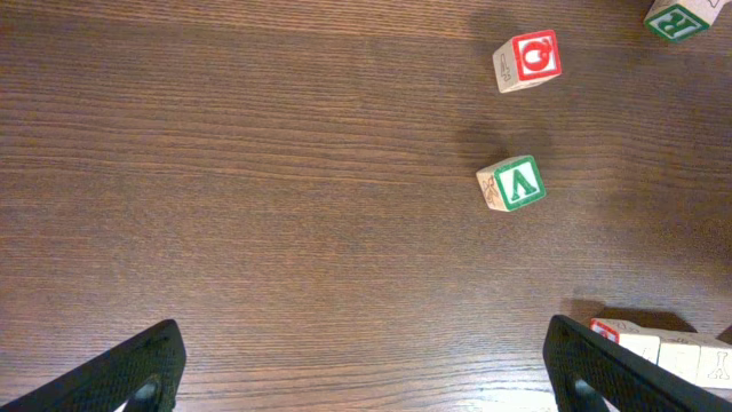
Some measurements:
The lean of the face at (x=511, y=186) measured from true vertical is 88 deg.
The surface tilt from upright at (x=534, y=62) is 89 deg.
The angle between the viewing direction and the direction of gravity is 5 deg.
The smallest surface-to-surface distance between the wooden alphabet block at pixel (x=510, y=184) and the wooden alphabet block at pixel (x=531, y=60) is 2 inches.
